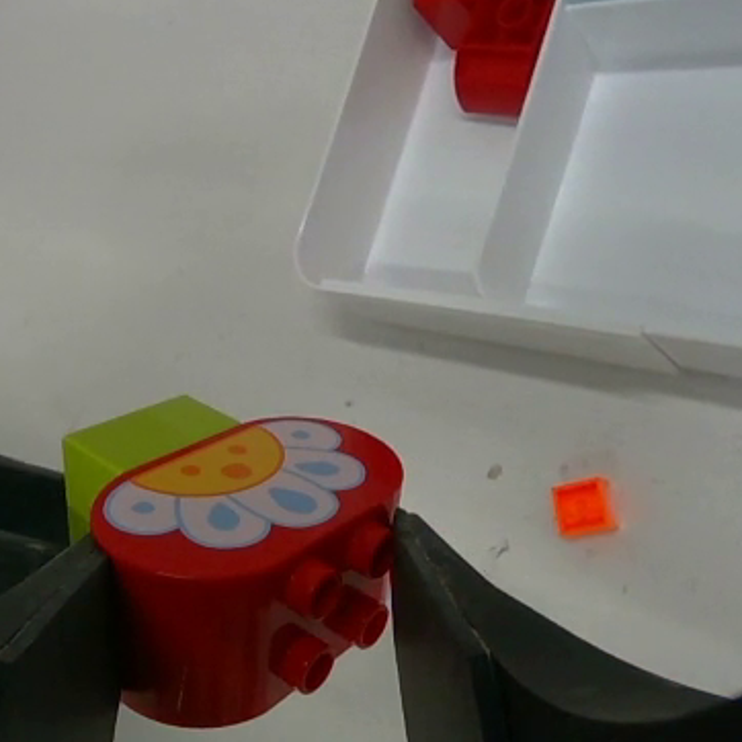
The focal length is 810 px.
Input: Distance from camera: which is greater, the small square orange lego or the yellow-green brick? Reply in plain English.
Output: The small square orange lego sits farther back.
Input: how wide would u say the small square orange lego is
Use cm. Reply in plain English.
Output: Looks like 1.7cm.
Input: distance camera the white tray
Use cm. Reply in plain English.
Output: 25.0cm, roughly.
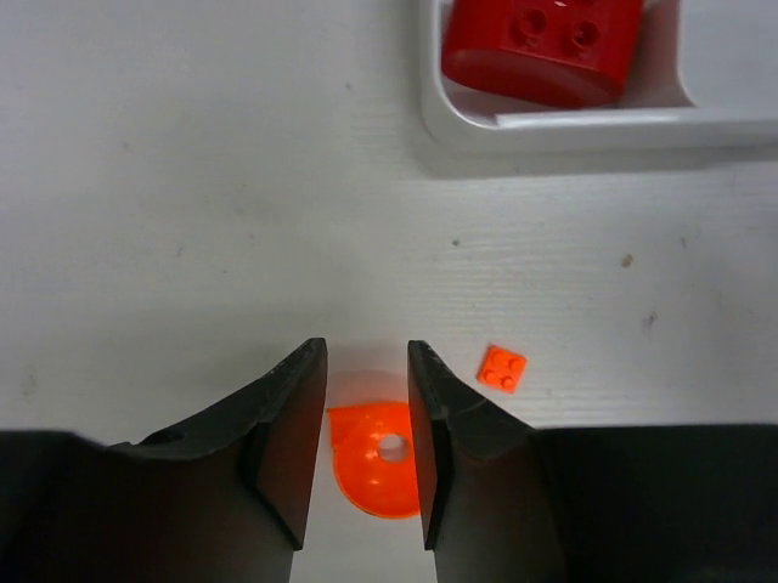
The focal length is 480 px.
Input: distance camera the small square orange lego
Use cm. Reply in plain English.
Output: 19.6cm, roughly.
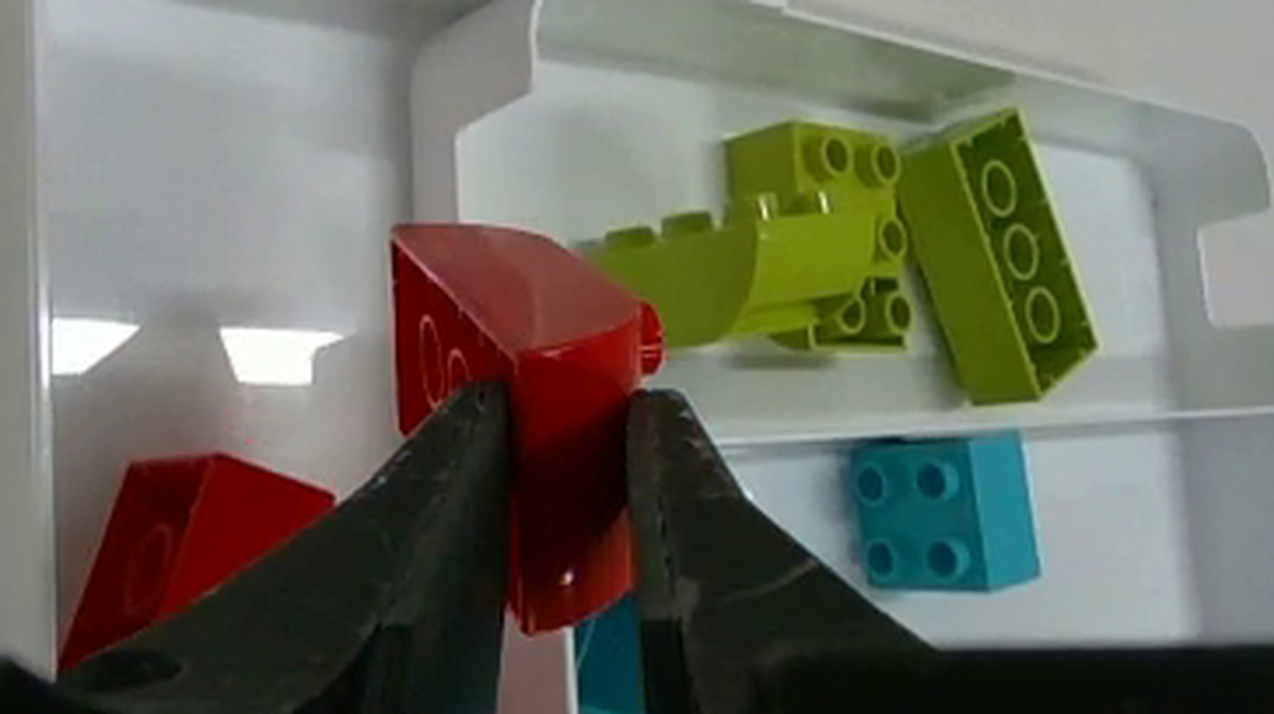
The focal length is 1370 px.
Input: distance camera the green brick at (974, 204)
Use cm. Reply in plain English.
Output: 31.6cm, roughly.
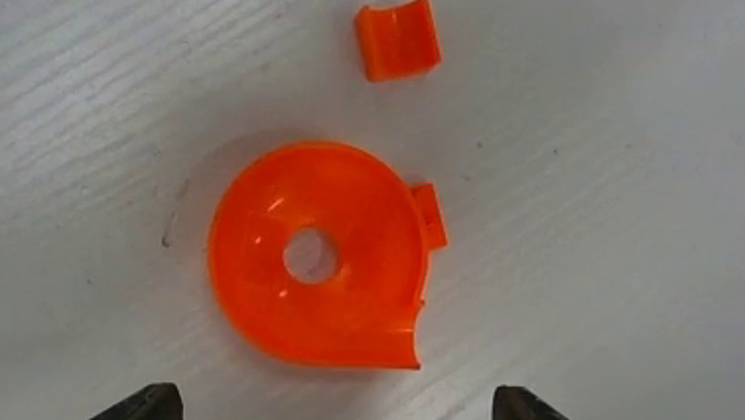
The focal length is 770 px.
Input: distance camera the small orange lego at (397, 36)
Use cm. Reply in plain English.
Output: 18.0cm, roughly.
